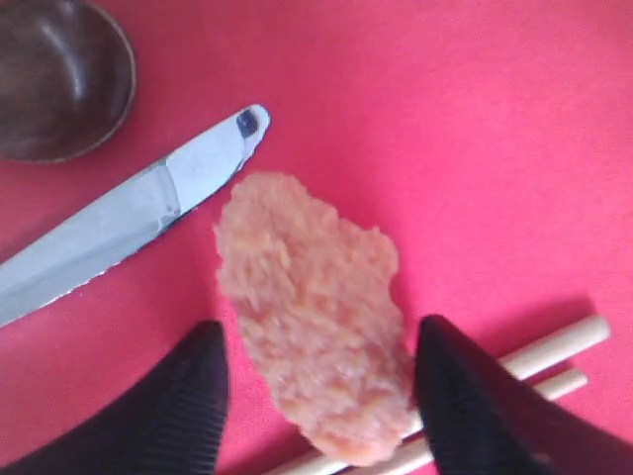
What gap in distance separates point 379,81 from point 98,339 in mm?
103

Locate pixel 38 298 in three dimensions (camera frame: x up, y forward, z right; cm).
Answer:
(-2.1, 12.7, -7.1)

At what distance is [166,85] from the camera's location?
0.134m

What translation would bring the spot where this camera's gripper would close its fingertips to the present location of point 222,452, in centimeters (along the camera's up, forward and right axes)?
(-2.7, 0.7, -2.6)

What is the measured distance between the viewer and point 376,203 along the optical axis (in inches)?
5.33

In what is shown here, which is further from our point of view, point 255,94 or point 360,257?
point 255,94

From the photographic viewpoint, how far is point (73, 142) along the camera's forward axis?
124 millimetres

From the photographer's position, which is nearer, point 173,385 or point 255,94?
point 173,385

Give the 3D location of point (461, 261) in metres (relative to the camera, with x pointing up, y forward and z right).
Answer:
(-0.012, 0.135, 0.041)

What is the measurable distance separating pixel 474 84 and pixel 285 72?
0.176 ft

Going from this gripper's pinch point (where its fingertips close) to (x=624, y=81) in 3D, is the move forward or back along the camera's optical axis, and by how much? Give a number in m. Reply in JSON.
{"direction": "forward", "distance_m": 0.022}

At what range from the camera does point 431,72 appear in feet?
0.457

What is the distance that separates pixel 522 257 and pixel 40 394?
0.435 ft

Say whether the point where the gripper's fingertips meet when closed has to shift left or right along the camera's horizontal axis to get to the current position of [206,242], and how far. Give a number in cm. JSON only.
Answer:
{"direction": "left", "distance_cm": 3.1}

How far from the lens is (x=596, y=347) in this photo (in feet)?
0.444

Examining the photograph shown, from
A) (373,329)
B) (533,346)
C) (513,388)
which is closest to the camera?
(513,388)

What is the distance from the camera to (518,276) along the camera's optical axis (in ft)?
0.446

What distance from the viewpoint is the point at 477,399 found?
0.081 metres

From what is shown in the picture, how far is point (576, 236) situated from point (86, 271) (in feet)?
0.438

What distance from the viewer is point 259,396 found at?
12.9 centimetres

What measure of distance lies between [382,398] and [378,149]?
65mm

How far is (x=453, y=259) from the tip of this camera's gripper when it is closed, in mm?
46

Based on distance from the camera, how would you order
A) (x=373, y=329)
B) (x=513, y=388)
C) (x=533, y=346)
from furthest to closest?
1. (x=533, y=346)
2. (x=373, y=329)
3. (x=513, y=388)

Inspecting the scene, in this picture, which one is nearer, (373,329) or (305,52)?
(373,329)

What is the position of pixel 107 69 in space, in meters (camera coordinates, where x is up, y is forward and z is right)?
(0.037, 0.124, -0.052)

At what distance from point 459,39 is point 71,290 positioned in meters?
0.127

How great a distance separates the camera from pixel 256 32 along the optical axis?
0.137 meters
